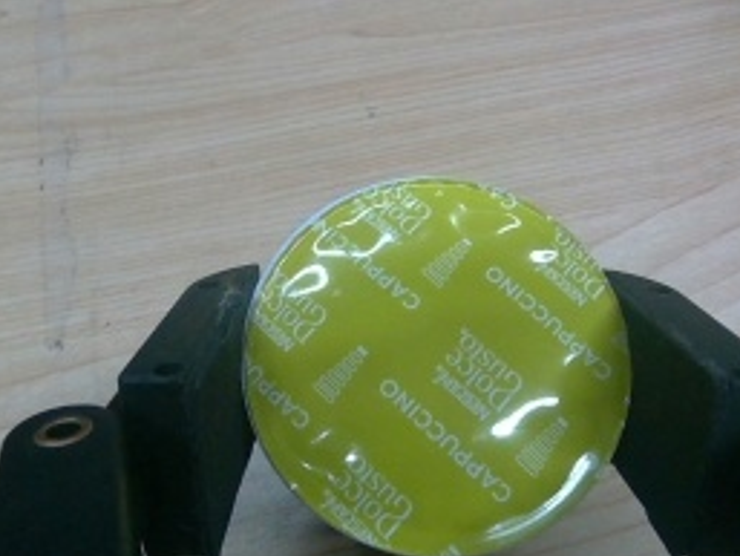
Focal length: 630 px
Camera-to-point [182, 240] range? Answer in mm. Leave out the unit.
168
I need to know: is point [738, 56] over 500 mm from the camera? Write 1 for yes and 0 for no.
0
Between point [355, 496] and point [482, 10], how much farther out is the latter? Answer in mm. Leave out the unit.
142
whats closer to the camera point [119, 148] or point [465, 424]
point [465, 424]
